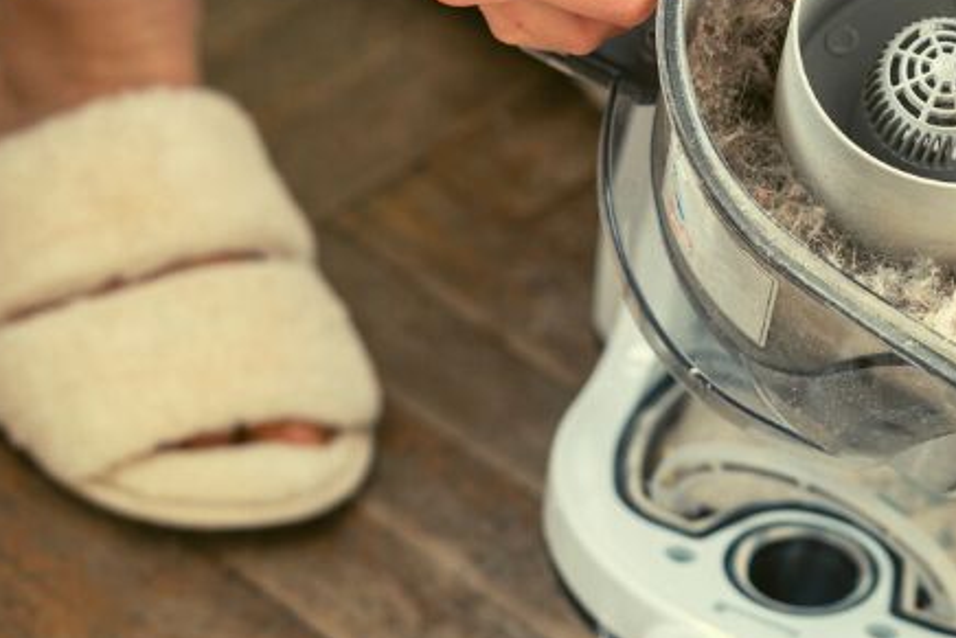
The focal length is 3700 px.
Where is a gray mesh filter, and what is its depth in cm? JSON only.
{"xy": [939, 97], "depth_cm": 111.1}
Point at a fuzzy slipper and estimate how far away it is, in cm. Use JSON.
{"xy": [139, 303], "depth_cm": 144.0}
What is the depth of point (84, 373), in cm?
141.4
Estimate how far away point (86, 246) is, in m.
1.450
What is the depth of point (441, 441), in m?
1.470
